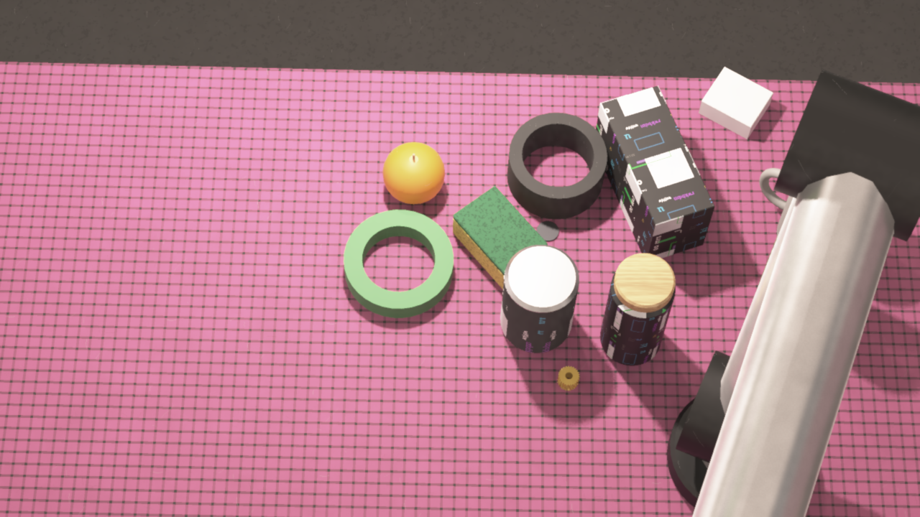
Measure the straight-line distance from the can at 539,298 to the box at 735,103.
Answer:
As the crow flies, the can at 539,298 to the box at 735,103 is 36 cm.
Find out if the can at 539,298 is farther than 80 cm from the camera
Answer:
yes
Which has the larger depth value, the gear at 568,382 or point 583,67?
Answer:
Between the gear at 568,382 and point 583,67, the object deeper in the scene is point 583,67.
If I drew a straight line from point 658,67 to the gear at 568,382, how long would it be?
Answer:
Measured in 3D, the distance from point 658,67 to the gear at 568,382 is 113 cm.
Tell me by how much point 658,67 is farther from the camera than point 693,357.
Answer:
The depth of point 658,67 exceeds that of point 693,357 by 100 cm.
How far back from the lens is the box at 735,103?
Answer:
The scene depth at the box at 735,103 is 203 cm.
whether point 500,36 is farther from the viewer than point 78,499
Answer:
yes
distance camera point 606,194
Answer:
The estimated depth of point 606,194 from the camera is 201 cm.
